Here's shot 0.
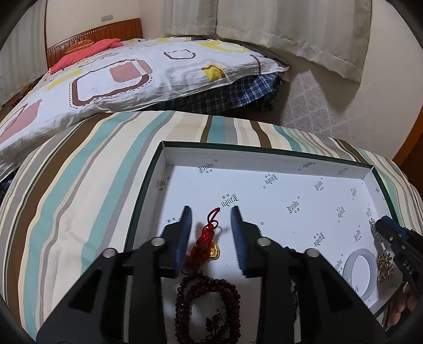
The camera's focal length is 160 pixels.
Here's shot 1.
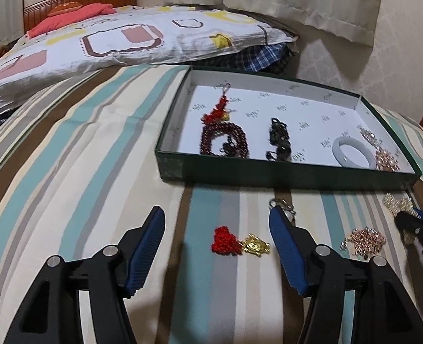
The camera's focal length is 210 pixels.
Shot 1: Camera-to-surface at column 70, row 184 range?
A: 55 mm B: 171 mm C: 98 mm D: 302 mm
B: 171 mm

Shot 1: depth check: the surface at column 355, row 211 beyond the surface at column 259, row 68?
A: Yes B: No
B: No

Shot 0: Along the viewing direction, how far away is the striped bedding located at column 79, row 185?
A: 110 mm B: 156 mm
B: 156 mm

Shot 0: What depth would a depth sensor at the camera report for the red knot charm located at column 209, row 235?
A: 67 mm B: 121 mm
B: 121 mm

